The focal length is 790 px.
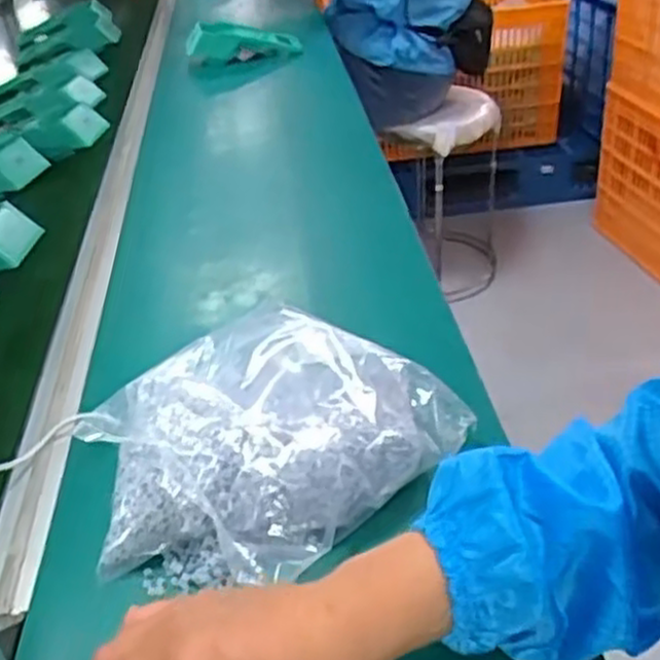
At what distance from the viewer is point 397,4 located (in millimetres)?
1613

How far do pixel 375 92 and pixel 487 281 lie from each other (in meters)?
0.59

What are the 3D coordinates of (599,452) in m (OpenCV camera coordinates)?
(0.129, 0.059, 0.376)

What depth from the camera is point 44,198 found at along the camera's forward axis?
869mm

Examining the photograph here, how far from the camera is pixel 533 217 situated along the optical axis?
7.981 feet

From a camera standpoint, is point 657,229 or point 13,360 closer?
point 13,360

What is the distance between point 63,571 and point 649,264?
1.93m

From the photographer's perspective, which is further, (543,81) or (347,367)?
(543,81)

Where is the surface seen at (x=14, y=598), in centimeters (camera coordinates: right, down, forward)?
(-18.1, 15.4, 44.9)

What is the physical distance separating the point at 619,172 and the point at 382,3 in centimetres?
81.9

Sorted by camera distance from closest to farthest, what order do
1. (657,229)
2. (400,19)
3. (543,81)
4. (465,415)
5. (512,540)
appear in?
(512,540)
(465,415)
(400,19)
(657,229)
(543,81)

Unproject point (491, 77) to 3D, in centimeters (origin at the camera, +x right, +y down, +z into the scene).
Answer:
(46.8, -72.9, 228.7)

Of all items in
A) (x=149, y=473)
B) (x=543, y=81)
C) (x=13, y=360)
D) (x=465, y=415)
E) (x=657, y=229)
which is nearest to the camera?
(x=149, y=473)

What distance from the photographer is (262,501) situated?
1.492 feet

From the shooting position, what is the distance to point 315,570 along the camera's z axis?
0.43 metres

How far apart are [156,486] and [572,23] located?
2.14 metres

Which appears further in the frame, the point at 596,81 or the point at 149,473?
the point at 596,81

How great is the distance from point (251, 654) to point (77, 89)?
0.99 metres

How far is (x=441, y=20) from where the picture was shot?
165.5 centimetres

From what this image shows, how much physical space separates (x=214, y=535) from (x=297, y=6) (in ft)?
5.18

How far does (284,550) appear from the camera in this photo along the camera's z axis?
1.441 feet

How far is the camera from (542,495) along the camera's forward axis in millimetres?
359

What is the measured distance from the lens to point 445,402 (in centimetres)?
51.8
